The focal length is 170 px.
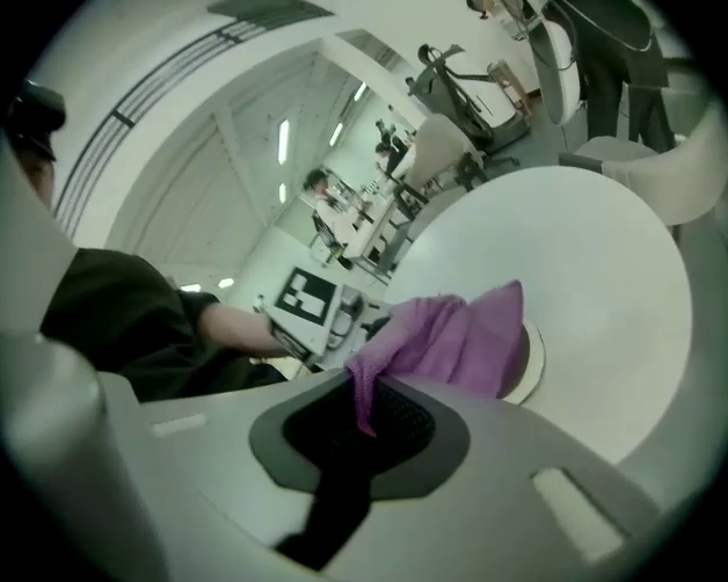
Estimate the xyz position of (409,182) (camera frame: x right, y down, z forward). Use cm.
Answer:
(31.0, -73.3, 104.9)

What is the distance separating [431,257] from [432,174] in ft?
2.88

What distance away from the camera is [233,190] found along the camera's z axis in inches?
101.69

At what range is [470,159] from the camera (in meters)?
0.58

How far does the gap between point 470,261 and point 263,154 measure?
13.518 ft

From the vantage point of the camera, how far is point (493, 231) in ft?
0.86

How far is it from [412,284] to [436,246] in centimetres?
10.5

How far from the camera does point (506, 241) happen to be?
23.4 centimetres

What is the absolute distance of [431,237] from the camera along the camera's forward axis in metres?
0.40

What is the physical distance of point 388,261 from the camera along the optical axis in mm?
1864

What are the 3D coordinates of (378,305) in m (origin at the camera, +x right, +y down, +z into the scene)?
(0.018, 0.018, 0.211)

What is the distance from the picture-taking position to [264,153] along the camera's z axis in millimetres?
2621

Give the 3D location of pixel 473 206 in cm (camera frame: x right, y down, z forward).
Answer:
(23.7, -18.1, 32.0)

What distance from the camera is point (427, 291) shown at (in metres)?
0.34

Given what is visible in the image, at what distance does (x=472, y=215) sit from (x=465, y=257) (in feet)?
0.35

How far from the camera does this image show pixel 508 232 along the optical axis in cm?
23.4
